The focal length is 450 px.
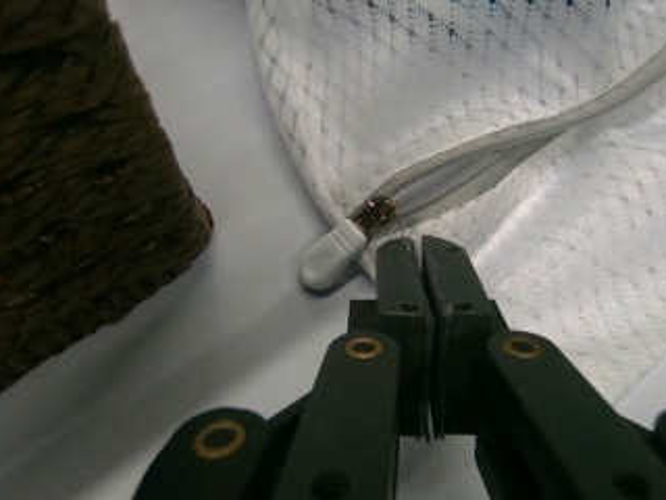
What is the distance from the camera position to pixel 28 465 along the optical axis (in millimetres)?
97

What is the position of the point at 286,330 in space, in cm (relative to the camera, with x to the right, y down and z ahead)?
(-1.1, 1.9, 10.9)

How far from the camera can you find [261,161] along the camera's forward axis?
13.2 centimetres

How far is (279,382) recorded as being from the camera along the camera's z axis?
103 millimetres

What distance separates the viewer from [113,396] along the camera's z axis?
103mm

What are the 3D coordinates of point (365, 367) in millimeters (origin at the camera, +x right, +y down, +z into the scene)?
(5, 17, 66)

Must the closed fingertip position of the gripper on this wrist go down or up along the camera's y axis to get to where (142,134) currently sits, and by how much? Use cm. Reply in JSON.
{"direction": "up", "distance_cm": 2.8}

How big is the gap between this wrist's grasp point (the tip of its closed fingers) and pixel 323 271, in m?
0.02

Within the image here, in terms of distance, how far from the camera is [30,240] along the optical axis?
84 millimetres

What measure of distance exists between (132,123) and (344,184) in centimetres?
6.3

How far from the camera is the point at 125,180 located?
88 mm

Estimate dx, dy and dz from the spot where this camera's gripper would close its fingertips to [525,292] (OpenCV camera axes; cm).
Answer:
(3.7, 0.5, 1.4)

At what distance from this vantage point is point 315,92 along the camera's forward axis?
141 millimetres

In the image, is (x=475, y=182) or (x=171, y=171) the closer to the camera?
(x=171, y=171)

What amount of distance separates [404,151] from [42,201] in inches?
3.66

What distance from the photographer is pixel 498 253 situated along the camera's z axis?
129mm

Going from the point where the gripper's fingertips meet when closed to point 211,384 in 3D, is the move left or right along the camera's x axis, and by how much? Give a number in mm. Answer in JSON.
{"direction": "left", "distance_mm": 46}

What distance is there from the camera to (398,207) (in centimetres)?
11.9

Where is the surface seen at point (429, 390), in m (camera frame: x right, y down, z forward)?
(0.018, 0.026, 0.081)

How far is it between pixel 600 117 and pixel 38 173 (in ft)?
0.52

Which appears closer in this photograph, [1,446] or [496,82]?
[1,446]

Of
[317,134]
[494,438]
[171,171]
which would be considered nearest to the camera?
[494,438]

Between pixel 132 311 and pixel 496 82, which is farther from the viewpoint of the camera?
pixel 496 82

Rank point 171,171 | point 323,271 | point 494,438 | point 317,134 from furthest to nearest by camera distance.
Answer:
point 317,134
point 323,271
point 171,171
point 494,438

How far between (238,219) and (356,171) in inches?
1.41

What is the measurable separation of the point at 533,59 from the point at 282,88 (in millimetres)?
87

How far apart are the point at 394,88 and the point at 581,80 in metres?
0.07
